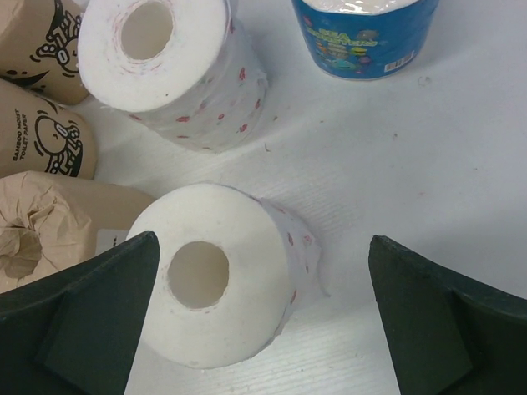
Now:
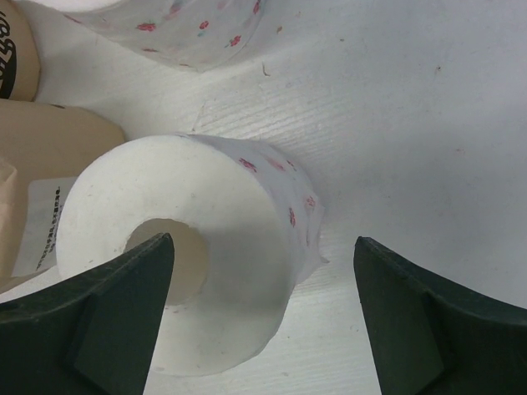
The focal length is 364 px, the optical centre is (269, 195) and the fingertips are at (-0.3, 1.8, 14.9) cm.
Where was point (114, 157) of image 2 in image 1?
[162, 201]
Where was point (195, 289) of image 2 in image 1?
[221, 292]
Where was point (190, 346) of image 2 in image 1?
[219, 340]
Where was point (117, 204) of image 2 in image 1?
[164, 234]
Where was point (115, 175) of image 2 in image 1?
[163, 214]
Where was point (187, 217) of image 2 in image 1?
[214, 238]
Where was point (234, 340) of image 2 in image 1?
[252, 331]
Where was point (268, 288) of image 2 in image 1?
[274, 287]
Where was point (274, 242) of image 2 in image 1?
[276, 252]
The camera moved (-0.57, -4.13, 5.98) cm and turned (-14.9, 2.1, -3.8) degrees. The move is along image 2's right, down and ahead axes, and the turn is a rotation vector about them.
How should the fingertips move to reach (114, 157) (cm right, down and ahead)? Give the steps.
In image 1: (162, 201)
Lens distortion: small
Corrected for the turn = (162, 201) rotated by (14.9, -2.1, 3.8) degrees = (147, 96)
Parallax in y = 96 - 157 = -61 px
Pixels from centre = 96 - 195 = -99 px
Depth = (focal length × move down - pixels from centre × move ahead) / parallax = (364 × (-4.13) - (-99) × 5.98) / (-61) = (-1503.32 - (-592.02)) / (-61) = -911.3 / (-61) = 14.9 cm
Right of the camera = (x - centre x) × depth / focal length = (114 - 269) × 14.9 / 364 = -6.3 cm
Down from the camera = (y - centre y) × depth / focal length = (157 - 195) × 14.9 / 364 = -1.6 cm
Offset = (right, down, depth) - fingertips = (-6.3, -1.6, 14.9) - (-0.3, 1.8, 14.9) = (-6.0, -3.4, 0.0) cm
Is that point where the fingertips would close? no
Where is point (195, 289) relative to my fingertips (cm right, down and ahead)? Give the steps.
In image 1: (221, 292)
Lens distortion: small
Corrected for the turn = (221, 292) rotated by (14.9, -2.1, 3.8) degrees = (206, 192)
Parallax in y = 192 - 289 = -97 px
Pixels from centre = 192 - 195 = -3 px
Depth = (focal length × move down - pixels from centre × move ahead) / parallax = (364 × (-4.13) - (-3) × 5.98) / (-97) = (-1503.32 - (-17.94)) / (-97) = -1485.38 / (-97) = 15.3 cm
Right of the camera = (x - centre x) × depth / focal length = (195 - 269) × 15.3 / 364 = -3.1 cm
Down from the camera = (y - centre y) × depth / focal length = (289 - 195) × 15.3 / 364 = 4.0 cm
Offset = (right, down, depth) - fingertips = (-3.1, 4.0, 15.3) - (-0.3, 1.8, 14.9) = (-2.8, 2.2, 0.4) cm
Is that point where the fingertips would close? maybe
